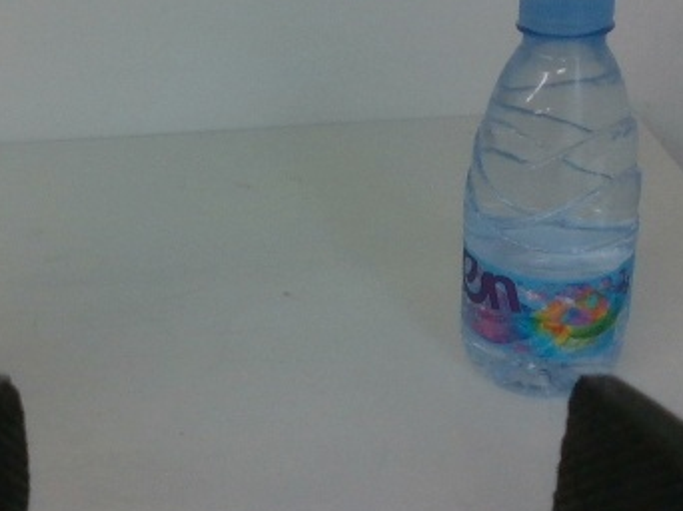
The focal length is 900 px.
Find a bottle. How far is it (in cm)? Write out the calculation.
Position in the image: (556, 180)
Opposite edges: (468, 179), (639, 187)
Span in pixels = √((639 − 468)² + (187 − 179)²) = 171 px
Actual span ≈ 6.3 cm
Distance from the camera = focal length × actual span / span in pixels = 900 × 6.3 / 171 = 33.2 cm
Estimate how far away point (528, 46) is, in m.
0.330
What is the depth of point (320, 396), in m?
0.393
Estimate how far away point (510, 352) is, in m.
0.368
